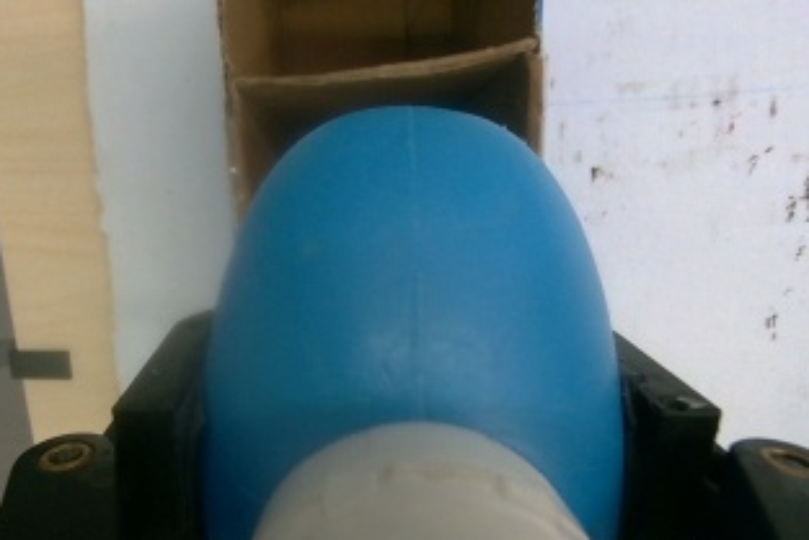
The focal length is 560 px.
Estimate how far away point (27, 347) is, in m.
0.400
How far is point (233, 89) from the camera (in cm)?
17.7
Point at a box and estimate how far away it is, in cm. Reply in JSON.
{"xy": [326, 58], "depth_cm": 32.5}
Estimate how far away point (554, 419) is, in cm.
7.2
